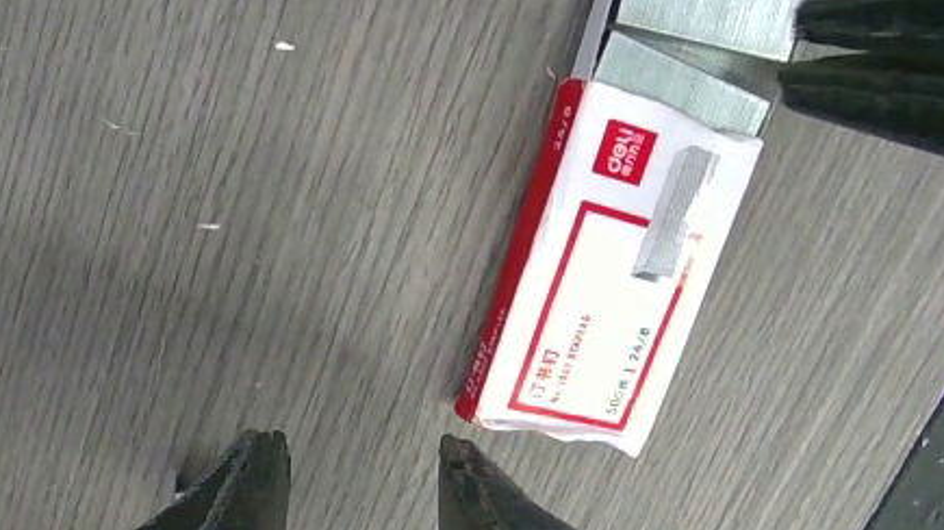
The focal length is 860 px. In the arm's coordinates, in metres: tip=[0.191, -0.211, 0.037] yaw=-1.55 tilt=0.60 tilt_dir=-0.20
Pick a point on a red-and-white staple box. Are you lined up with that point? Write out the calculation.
Red-and-white staple box: pixel (604, 313)
Spot straight below the gripper: (340, 403)
Offset right in the image ≈ 0.050 m
Offset up in the image ≈ 0.021 m
Image right, in the arm's axes = (cos(yaw), sin(yaw)) = (cos(-1.55), sin(-1.55)) = (0.021, -1.000)
Image up, in the arm's axes = (-sin(yaw), cos(yaw)) = (1.000, 0.021)
Move = offset right * image right + offset up * image up = 0.050 * (0.021, -1.000) + 0.021 * (1.000, 0.021) = (0.022, -0.050) m
Goal = tip + move = (0.191, -0.211) + (0.022, -0.050) = (0.213, -0.261) m
Length of the move = sqrt(0.022^2 + (-0.050)^2) = 0.055 m
Lined up (within 0.02 m)? 0.055 >= 0.02, so no
